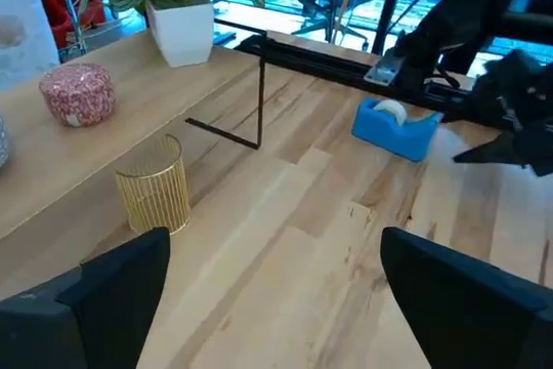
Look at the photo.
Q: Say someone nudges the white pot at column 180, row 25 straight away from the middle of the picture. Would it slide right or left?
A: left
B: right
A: A: left
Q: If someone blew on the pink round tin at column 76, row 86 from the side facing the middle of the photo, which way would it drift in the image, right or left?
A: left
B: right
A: A: left
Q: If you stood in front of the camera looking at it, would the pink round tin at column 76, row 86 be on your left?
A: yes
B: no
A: B: no
